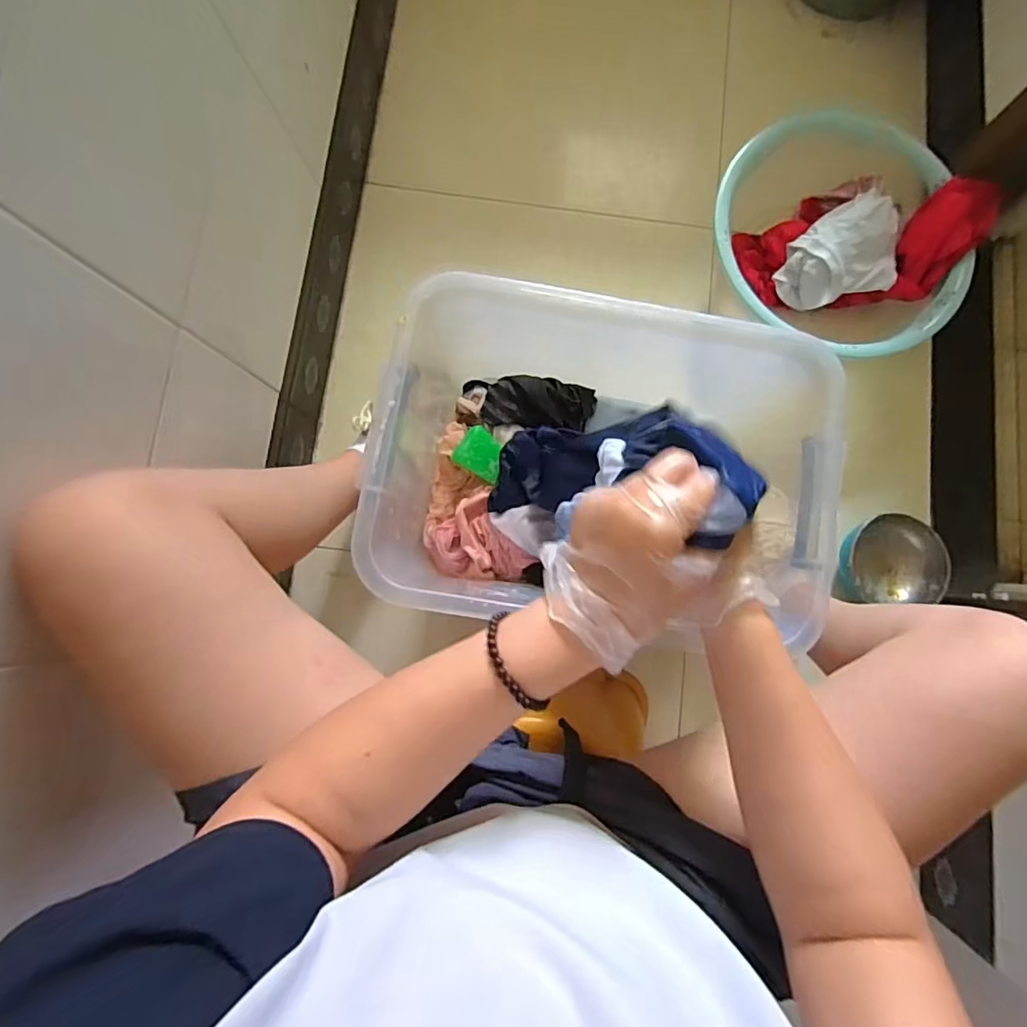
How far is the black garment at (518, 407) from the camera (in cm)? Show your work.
Endpoints: (459, 401), (597, 404)
True size ≈ 19.5 cm
Size in pixels = √((597 - 459)² + (404 - 401)²) = 138 px
Focal length ≈ 550 px
Depth = focal length · true size / size in pixels = 550 · 19.5 / 138 = 77.7 cm
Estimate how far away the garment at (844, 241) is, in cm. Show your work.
Endpoints: (773, 274), (898, 240)
True size ≈ 20.2 cm
Size in pixels = √((898 - 773)² + (274 - 240)²) = 130 px
Depth = focal length · true size / size in pixels = 550 · 20.2 / 130 = 85.5 cm
